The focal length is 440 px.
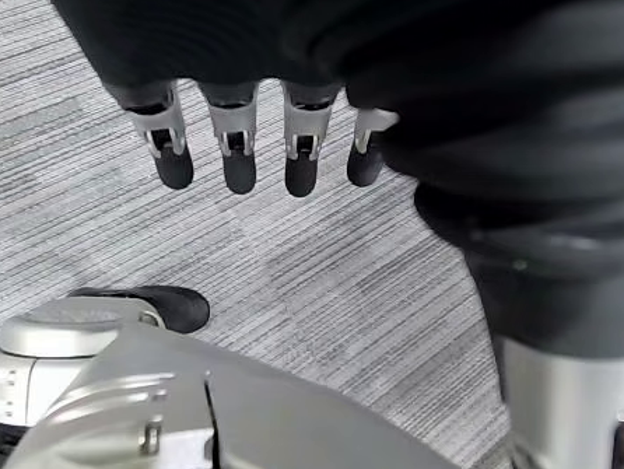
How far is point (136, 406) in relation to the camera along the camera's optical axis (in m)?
0.108

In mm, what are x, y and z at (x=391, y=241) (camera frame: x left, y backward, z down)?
(-130, -724, 13)

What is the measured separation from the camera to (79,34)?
0.267 ft

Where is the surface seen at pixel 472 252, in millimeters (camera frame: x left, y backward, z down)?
(-23, -65, 3)

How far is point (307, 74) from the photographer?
87mm

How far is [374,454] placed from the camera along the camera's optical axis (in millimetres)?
89

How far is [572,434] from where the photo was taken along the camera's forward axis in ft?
0.233

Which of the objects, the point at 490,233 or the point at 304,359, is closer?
the point at 490,233

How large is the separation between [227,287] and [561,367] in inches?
22.60

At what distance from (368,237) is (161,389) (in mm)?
608

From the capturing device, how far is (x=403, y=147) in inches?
2.70

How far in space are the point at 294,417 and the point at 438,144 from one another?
0.233 ft

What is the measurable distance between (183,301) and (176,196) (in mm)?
149

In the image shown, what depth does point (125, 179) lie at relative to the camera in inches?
22.92

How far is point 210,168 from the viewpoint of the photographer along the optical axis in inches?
24.65

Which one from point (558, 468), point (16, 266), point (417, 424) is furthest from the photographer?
point (417, 424)

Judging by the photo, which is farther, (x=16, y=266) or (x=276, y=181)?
(x=276, y=181)

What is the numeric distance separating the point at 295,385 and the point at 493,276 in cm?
6.8

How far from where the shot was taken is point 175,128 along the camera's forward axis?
145 millimetres

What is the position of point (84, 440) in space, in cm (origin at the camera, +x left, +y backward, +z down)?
(5.3, -9.7, 4.8)

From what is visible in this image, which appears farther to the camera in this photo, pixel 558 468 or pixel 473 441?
pixel 473 441

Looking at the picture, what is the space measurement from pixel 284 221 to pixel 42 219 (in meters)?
0.324

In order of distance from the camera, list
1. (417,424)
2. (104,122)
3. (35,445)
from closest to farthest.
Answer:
1. (35,445)
2. (104,122)
3. (417,424)
